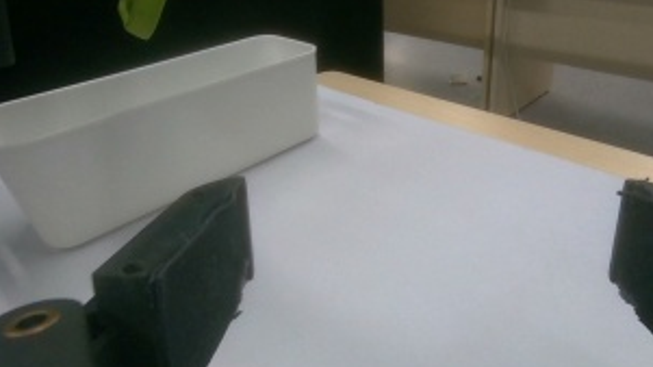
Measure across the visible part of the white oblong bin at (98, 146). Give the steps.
Real span ≈ 25.6 cm
Edge pixels: (4, 183), (315, 101)
Span in pixels = √((315 − 4)² + (183 − 101)²) = 322 px
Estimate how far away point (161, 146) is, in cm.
37.3
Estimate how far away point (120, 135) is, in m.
0.347
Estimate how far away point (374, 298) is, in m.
0.308
